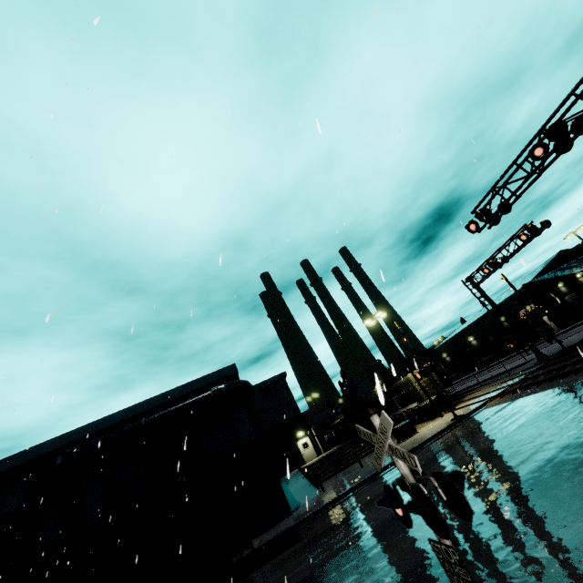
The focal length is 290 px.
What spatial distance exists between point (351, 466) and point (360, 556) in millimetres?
18002

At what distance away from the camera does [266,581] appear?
10.5 meters

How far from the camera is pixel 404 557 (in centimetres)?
714

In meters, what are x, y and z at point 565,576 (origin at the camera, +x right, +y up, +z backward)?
(4.04, -4.20, -4.30)

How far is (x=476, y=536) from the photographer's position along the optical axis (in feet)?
20.9

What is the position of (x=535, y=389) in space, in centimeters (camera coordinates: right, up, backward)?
(1377, -553, -1647)

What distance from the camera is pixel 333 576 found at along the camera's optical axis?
26.7 feet

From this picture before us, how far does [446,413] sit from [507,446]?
50.5 feet

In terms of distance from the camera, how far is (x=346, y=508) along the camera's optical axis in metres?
14.0

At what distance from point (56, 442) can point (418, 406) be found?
93.5 feet

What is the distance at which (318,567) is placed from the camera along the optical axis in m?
9.30

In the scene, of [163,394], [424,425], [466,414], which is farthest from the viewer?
[424,425]

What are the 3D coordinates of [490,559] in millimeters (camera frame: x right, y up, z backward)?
(3729, -5026, -5461)

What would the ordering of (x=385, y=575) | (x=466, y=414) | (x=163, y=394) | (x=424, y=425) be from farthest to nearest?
1. (x=424, y=425)
2. (x=163, y=394)
3. (x=466, y=414)
4. (x=385, y=575)

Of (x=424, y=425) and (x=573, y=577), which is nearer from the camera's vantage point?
(x=573, y=577)

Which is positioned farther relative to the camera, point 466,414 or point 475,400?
point 475,400

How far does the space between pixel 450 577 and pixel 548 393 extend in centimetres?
1660

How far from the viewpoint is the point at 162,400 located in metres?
21.1

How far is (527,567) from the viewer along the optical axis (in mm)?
4828

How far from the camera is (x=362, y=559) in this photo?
26.9 feet

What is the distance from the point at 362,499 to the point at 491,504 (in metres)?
8.43

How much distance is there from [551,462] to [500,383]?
19308mm

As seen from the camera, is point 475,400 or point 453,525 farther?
point 475,400
